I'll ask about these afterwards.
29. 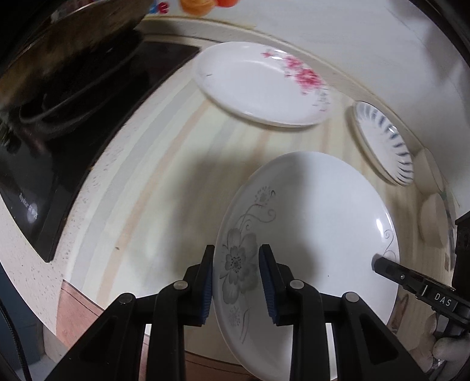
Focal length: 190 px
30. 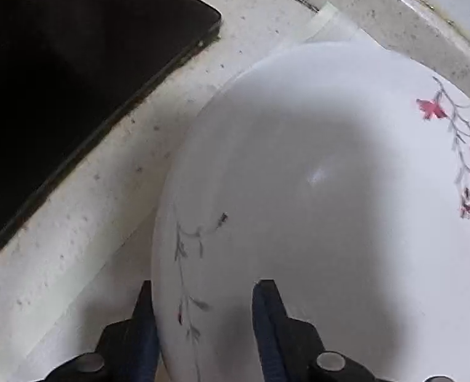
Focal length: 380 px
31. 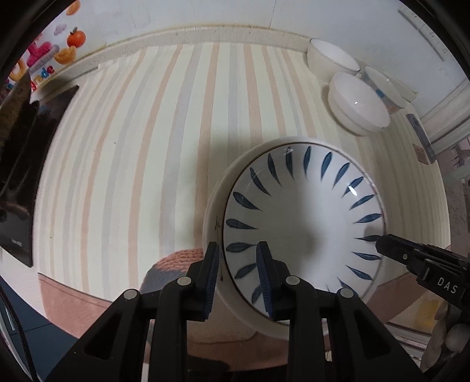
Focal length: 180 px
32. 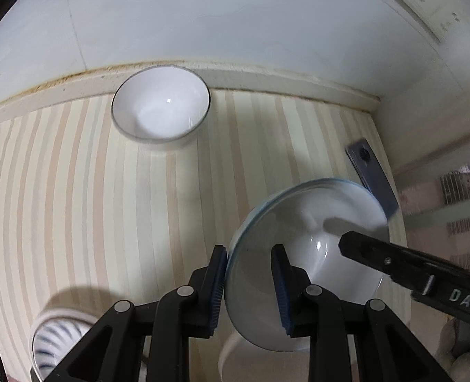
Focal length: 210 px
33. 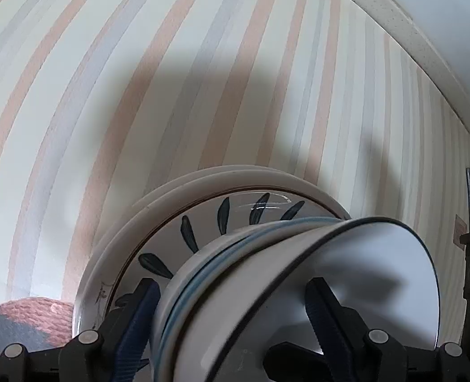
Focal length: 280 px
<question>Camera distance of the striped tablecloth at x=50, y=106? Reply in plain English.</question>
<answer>Somewhere near 14.9 centimeters.</answer>
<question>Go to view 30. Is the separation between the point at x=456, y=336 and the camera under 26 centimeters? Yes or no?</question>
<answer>Yes.</answer>
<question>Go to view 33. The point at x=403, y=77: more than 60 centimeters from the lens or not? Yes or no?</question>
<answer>No.</answer>
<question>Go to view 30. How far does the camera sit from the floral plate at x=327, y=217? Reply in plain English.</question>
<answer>Somewhere near 15.8 centimeters.</answer>
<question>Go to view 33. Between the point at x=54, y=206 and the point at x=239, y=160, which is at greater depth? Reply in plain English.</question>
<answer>The point at x=239, y=160 is farther.</answer>
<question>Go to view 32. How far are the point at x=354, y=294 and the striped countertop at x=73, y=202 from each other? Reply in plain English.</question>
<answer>Best guess: 31.1 centimeters.</answer>
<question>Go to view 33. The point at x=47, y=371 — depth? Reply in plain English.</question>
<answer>Close to 5.3 centimeters.</answer>
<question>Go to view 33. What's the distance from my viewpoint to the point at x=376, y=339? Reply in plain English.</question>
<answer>About 6.4 centimeters.</answer>
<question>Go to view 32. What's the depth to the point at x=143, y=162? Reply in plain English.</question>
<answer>It's about 24.4 centimeters away.</answer>
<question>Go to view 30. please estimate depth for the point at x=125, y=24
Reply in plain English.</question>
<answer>It's roughly 18.4 centimeters from the lens.</answer>
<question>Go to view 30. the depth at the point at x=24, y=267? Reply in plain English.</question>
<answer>Maybe 13.1 centimeters.</answer>
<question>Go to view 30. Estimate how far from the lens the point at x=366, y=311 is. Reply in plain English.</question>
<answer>It's roughly 15.2 centimeters from the lens.</answer>
